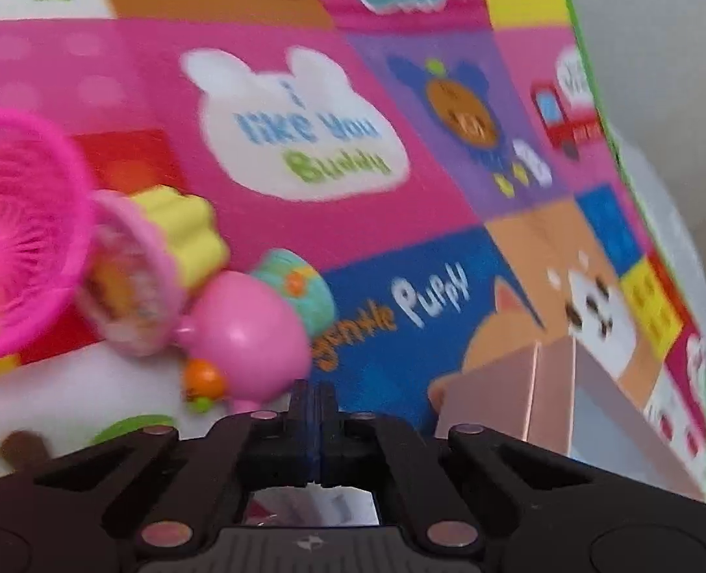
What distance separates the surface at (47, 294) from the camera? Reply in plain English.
I'd estimate 11.6 cm.
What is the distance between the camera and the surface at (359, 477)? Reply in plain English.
Roughly 9.1 cm.
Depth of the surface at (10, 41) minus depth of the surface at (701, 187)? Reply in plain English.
Around -89.3 cm, I think.
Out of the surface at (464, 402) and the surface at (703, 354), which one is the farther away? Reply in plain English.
The surface at (703, 354) is more distant.
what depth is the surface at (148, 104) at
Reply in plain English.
21.9 cm from the camera.
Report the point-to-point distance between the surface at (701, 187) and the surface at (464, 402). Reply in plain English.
I get 132.3 cm.
